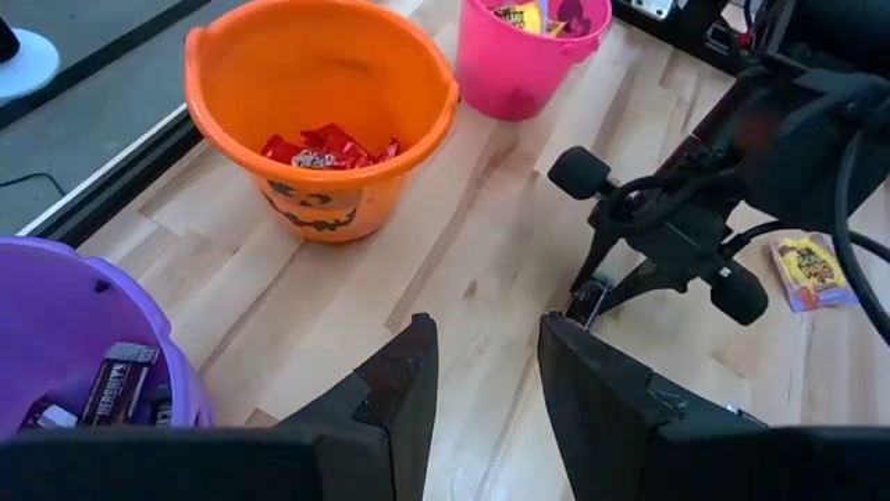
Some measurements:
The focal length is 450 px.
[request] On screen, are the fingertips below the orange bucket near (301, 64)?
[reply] Yes.
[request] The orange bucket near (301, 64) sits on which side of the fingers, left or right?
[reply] Left.
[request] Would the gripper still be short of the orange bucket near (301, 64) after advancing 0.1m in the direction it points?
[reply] Yes.
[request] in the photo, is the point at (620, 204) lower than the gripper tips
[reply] No.
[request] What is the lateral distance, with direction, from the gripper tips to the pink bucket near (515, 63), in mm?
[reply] Right 49mm.
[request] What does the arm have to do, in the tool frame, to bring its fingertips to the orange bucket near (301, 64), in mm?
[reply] Left 126mm, up 75mm and forward 281mm.
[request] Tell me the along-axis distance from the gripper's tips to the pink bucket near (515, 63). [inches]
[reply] 13.7in.
